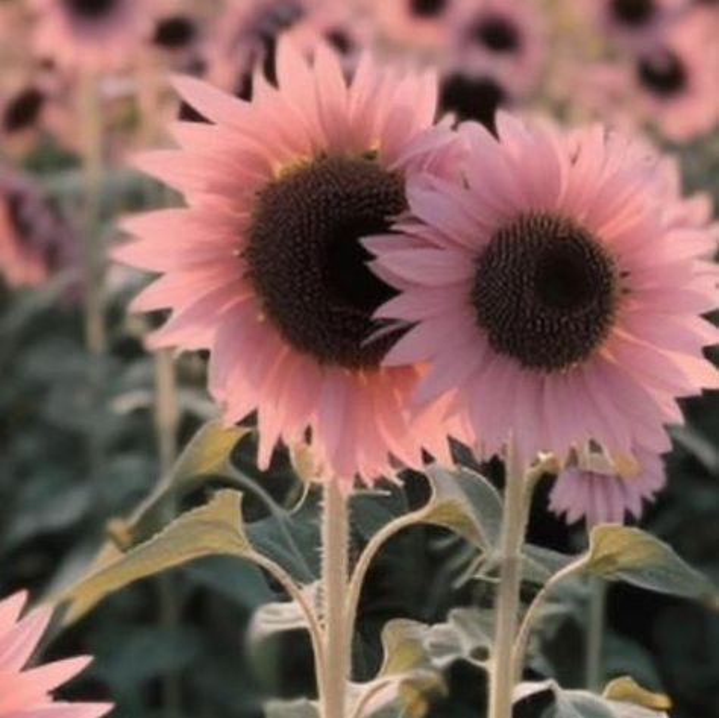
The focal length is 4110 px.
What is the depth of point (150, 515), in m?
2.006
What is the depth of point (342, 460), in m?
1.763
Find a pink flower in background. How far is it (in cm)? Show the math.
Pixel: (296, 254)
Endpoints: (287, 44), (329, 475)
Size in the image = √((329 − 287)² + (475 − 44)²) = 433 px
Real size ≈ 18.8 cm
Depth = focal length × real size ÷ size in the image = 4110 × 18.8 ÷ 433 = 178.4 cm
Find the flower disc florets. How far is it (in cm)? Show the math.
Pixel: (325, 257)
Endpoints: (323, 363), (328, 157)
Size in the image = √((328 − 323)² + (363 − 157)²) = 206 px
Real size ≈ 8.9 cm
Depth = focal length × real size ÷ size in the image = 4110 × 8.9 ÷ 206 = 177.6 cm
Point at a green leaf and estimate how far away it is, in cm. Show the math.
Pixel: (167, 551)
Endpoints: (69, 600), (241, 515)
Size in the image = √((241 − 69)² + (600 − 515)²) = 192 px
Real size ≈ 8.4 cm
Depth = focal length × real size ÷ size in the image = 4110 × 8.4 ÷ 192 = 179.8 cm
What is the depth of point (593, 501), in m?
2.152
